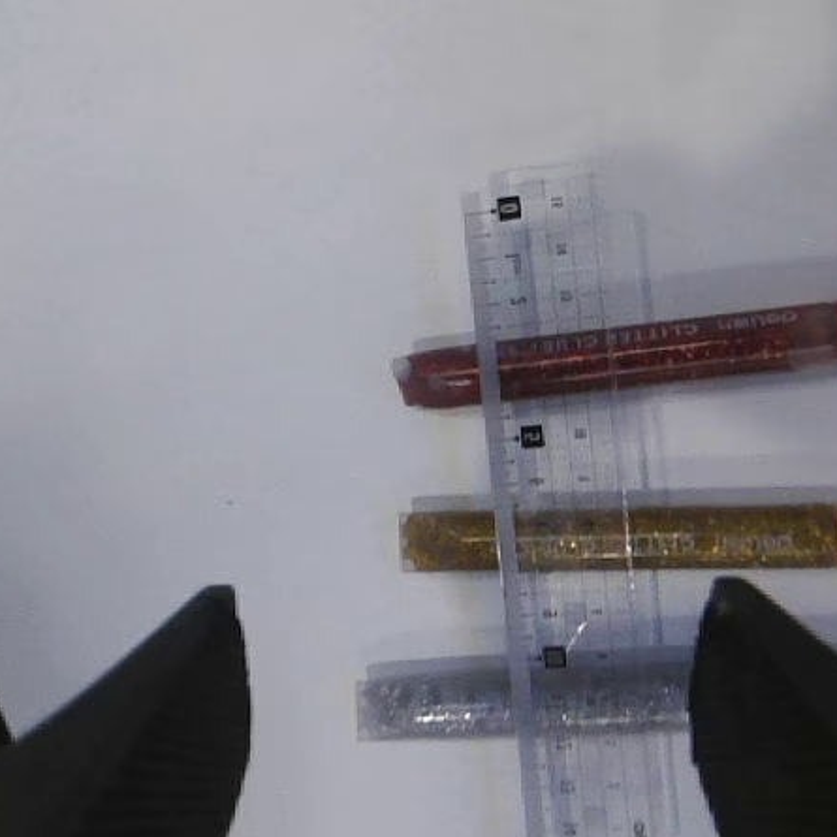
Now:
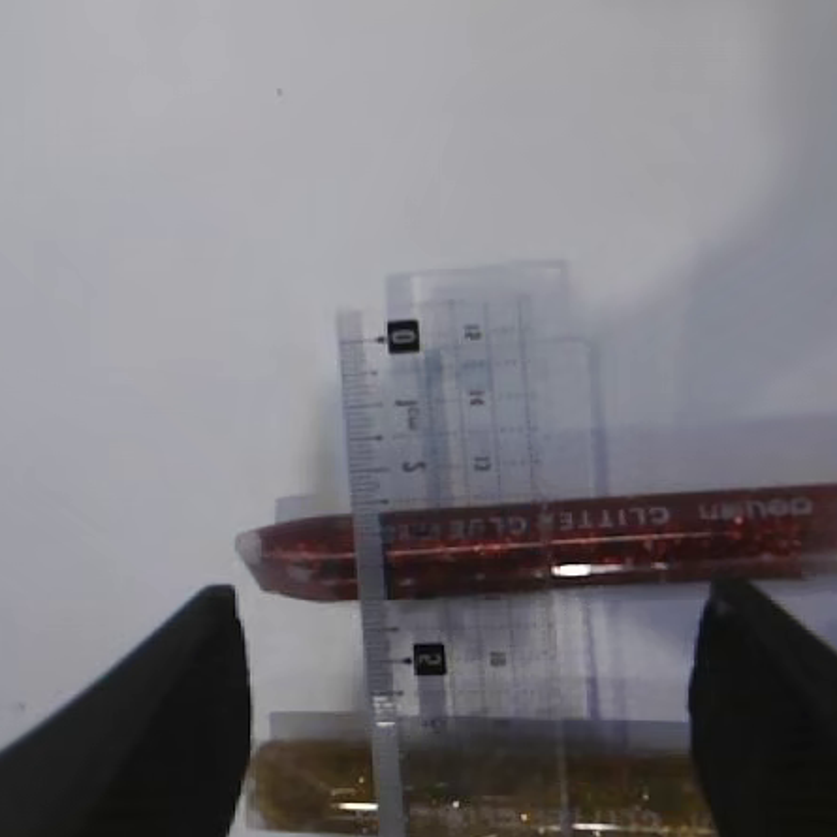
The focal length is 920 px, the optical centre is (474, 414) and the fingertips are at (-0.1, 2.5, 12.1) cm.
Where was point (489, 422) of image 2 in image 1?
[571, 266]
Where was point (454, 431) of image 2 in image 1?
[546, 274]
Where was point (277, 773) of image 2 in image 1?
[424, 530]
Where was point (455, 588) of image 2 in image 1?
[549, 387]
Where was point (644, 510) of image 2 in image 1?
[679, 327]
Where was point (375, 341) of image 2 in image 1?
[489, 212]
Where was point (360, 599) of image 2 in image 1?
[482, 398]
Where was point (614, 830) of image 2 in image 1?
[661, 554]
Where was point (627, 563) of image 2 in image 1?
[668, 363]
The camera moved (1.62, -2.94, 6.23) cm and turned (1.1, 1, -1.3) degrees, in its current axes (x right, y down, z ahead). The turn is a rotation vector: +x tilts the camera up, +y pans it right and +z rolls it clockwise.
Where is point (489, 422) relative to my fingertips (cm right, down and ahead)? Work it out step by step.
Match in image 1: (571, 266)
Lens distortion: small
Corrected for the turn = (571, 266) rotated by (-1.1, -1, 1.3) degrees = (558, 286)
Disparity in y = 286 - 422 = -136 px
Pixels from centre = 286 - 414 = -128 px
Depth = (focal length · move down - pixels from centre · move ahead) / disparity = (920 · (-2.94) - (-128) · 6.23) / (-136) = (-2704.8 - (-797.44)) / (-136) = -1907.36 / (-136) = 14.0 cm
Right of the camera = (x - centre x) · depth / focal length = (489 - 474) · 14.0 / 920 = 0.2 cm
Down from the camera = (y - centre y) · depth / focal length = (422 - 414) · 14.0 / 920 = 0.1 cm
Offset = (right, down, depth) - fingertips = (0.2, 0.1, 14.0) - (-0.1, 2.5, 12.1) = (0.3, -2.4, 1.9) cm
Between the fingers? no
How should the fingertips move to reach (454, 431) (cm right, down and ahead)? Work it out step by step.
Match in image 1: (546, 274)
Lens distortion: small
Corrected for the turn = (546, 274) rotated by (-1.1, -1, 1.3) degrees = (533, 294)
Disparity in y = 294 - 431 = -137 px
Pixels from centre = 294 - 414 = -120 px
Depth = (focal length · move down - pixels from centre · move ahead) / disparity = (920 · (-2.94) - (-120) · 6.23) / (-137) = (-2704.8 - (-747.6)) / (-137) = -1957.2 / (-137) = 14.3 cm
Right of the camera = (x - centre x) · depth / focal length = (454 - 474) · 14.3 / 920 = -0.3 cm
Down from the camera = (y - centre y) · depth / focal length = (431 - 414) · 14.3 / 920 = 0.3 cm
Offset = (right, down, depth) - fingertips = (-0.3, 0.3, 14.3) - (-0.1, 2.5, 12.1) = (-0.2, -2.2, 2.2) cm
Between the fingers? no
